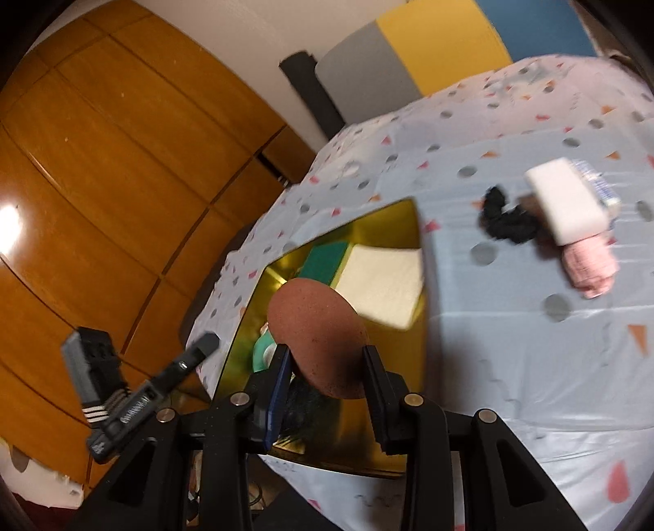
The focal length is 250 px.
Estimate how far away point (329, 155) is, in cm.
79.3
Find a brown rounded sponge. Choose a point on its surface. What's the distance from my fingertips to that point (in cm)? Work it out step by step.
Where the fingertips would meet: at (327, 354), depth: about 12.9 cm
Brown rounded sponge: at (325, 336), depth: about 11.6 cm
Ahead = object depth - fingertip depth = 11.6 - 12.9 = -1.3 cm
Right of the fingertips: about -0.1 cm
Down from the fingertips: about -1.3 cm
Straight-line distance = sqrt(ahead^2 + right^2 + down^2) = sqrt((-1.3)^2 + (-0.1)^2 + (-1.3)^2) = 1.8 cm
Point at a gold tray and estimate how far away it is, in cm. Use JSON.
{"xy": [348, 449], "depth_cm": 19.3}
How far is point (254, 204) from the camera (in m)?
1.176
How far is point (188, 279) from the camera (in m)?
0.941
